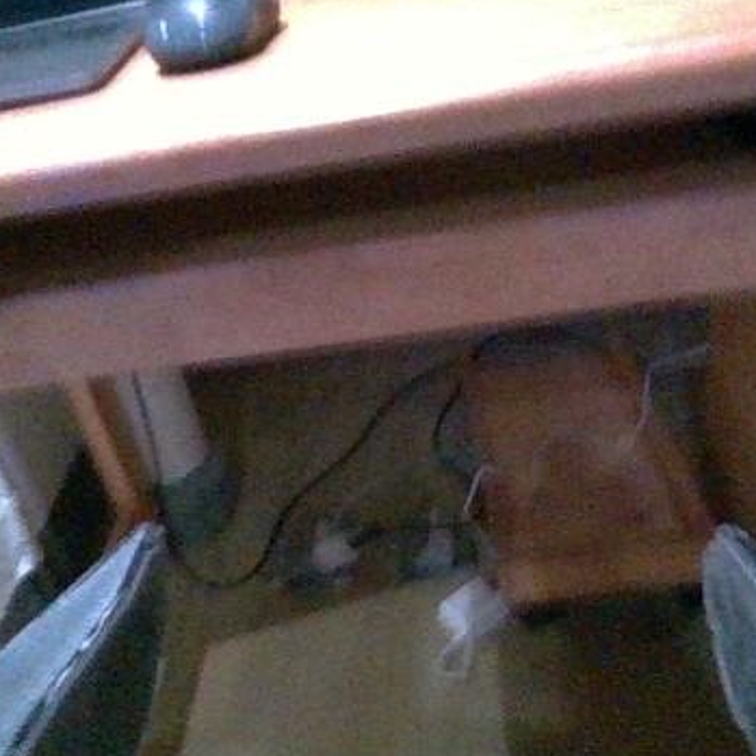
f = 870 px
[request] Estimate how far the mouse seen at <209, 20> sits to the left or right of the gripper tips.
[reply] Left by 83mm.
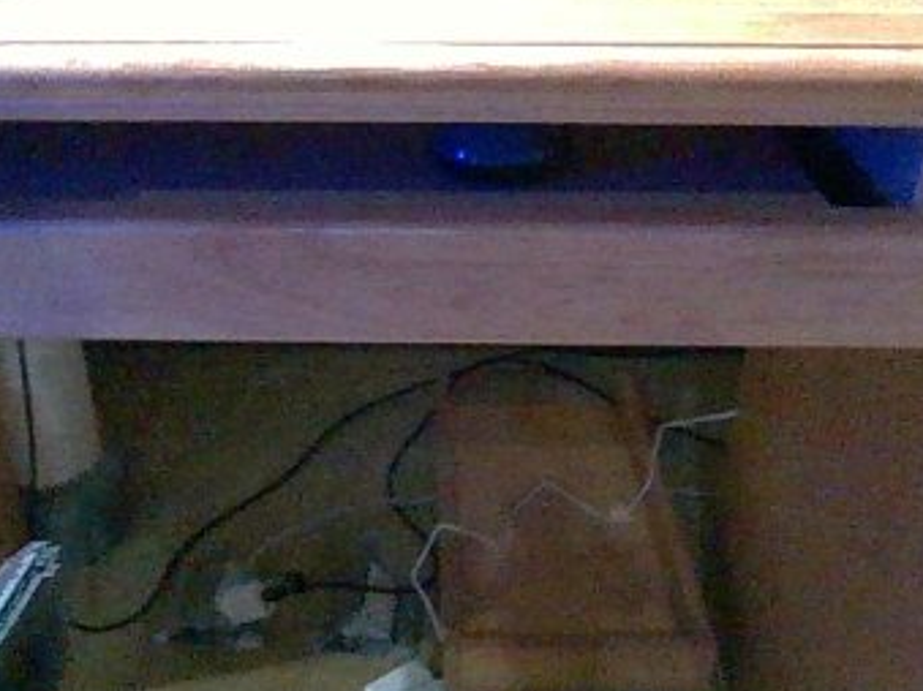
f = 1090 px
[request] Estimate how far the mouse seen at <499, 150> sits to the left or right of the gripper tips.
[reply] Right by 23mm.
